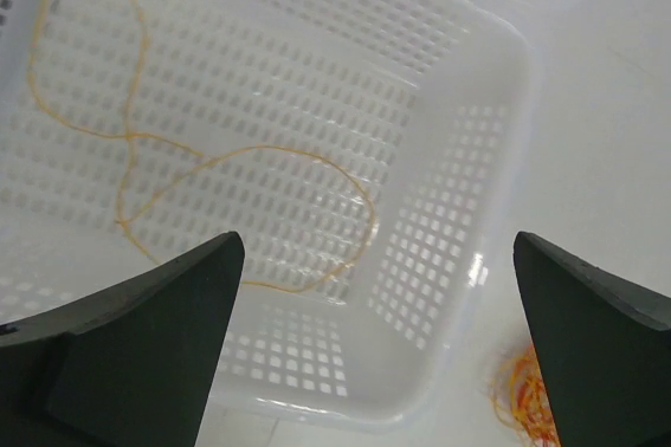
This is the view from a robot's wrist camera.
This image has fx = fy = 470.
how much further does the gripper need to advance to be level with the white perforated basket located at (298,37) Around 220 millimeters
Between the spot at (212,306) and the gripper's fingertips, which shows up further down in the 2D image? The spot at (212,306)
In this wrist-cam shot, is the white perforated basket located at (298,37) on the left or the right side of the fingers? Left
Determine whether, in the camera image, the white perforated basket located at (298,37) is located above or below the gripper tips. Above
